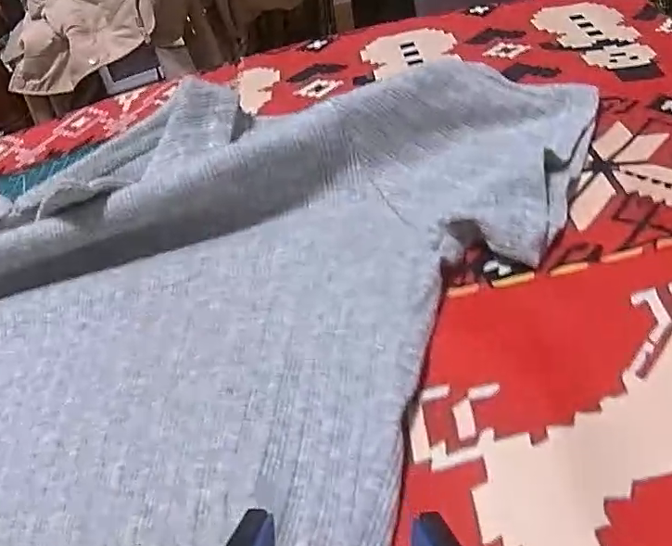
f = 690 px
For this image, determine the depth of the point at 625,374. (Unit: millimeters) Roughly 215mm.
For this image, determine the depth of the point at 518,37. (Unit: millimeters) Roughly 445mm.
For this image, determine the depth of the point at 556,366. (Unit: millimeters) Roughly 225mm.
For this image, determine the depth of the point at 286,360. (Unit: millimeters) Roughly 248mm.
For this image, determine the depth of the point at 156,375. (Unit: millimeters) Roughly 257mm.
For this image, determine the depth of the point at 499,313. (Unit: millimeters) Roughly 250mm.
